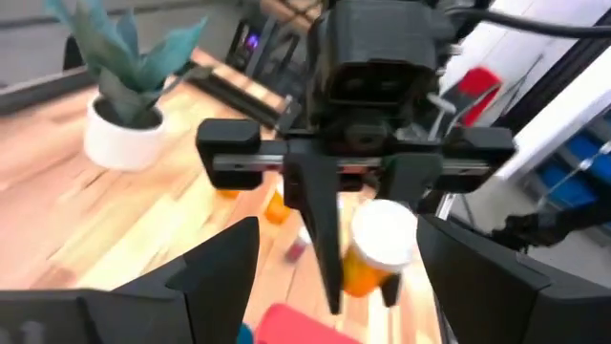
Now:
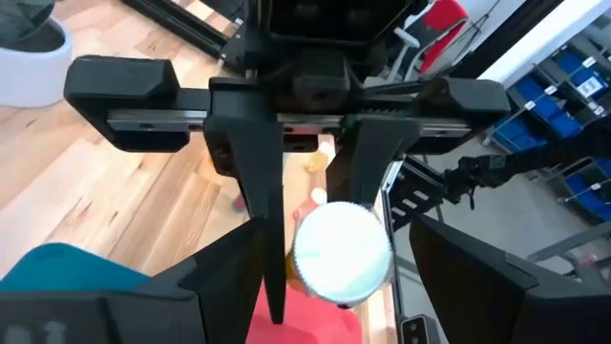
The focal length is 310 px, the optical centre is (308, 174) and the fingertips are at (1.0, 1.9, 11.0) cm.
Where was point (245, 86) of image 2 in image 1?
[311, 135]
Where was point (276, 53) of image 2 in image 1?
[333, 113]
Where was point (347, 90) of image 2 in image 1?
[384, 135]
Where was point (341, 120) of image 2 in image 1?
[381, 160]
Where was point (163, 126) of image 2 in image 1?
[249, 166]
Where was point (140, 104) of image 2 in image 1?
[236, 150]
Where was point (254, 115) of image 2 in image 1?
[318, 155]
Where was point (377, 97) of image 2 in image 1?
[409, 142]
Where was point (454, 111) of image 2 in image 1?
[472, 152]
